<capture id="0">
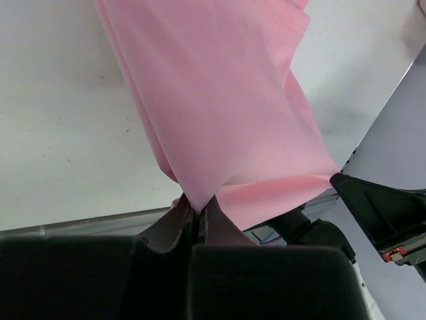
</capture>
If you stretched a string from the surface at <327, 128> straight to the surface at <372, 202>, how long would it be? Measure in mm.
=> 232
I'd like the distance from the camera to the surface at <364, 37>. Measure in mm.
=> 378
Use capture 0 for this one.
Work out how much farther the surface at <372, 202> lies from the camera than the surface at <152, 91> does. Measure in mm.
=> 130
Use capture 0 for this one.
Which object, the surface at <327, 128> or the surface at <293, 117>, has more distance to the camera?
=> surface at <327, 128>
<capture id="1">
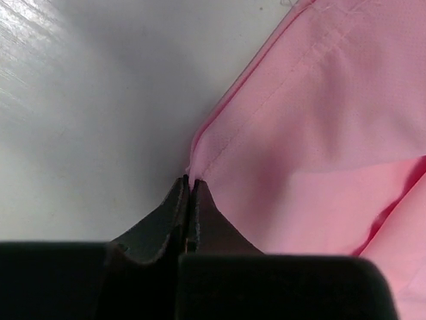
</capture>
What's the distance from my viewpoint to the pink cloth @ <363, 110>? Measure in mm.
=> 149
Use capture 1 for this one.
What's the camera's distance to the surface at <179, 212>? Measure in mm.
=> 104
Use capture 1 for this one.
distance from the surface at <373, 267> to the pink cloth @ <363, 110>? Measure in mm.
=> 130
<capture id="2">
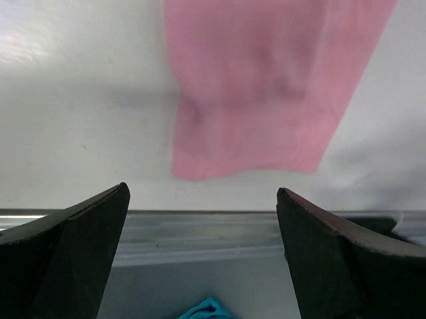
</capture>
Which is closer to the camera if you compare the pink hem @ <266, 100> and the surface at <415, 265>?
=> surface at <415, 265>
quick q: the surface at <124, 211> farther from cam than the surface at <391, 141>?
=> no
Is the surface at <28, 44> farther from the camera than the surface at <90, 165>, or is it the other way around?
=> surface at <90, 165>
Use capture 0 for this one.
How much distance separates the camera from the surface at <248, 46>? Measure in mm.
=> 225
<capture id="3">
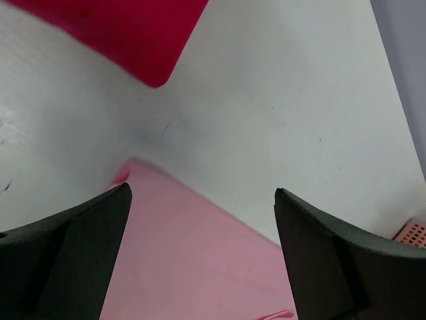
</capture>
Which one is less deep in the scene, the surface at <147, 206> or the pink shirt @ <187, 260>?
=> surface at <147, 206>
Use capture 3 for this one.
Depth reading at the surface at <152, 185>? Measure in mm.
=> 278
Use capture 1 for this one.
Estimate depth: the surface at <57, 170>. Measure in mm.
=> 138
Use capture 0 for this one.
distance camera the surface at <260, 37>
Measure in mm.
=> 238
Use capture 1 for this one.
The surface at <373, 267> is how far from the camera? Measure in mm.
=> 34
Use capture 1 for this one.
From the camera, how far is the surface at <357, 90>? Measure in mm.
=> 144
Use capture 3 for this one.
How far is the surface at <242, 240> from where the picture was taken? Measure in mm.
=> 384
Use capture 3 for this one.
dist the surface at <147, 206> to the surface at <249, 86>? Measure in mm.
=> 171
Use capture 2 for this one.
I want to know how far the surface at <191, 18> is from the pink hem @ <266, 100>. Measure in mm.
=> 102
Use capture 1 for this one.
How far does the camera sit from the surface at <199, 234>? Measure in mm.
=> 87
